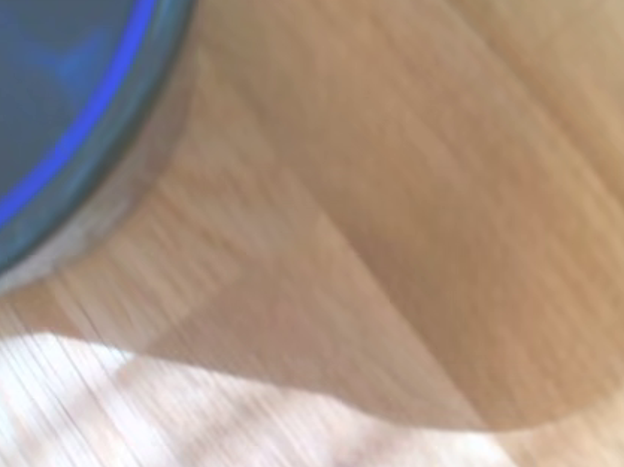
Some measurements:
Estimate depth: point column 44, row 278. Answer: ~6.6 inches
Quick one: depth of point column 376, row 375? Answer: ~6.9 inches
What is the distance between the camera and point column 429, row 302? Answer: ~7.0 inches
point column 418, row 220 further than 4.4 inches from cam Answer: Yes
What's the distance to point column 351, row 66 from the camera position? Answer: ~6.9 inches
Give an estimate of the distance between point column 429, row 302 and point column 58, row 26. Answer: ~3.5 inches
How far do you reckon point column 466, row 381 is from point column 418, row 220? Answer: ~1.3 inches
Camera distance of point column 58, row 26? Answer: ~6.4 inches
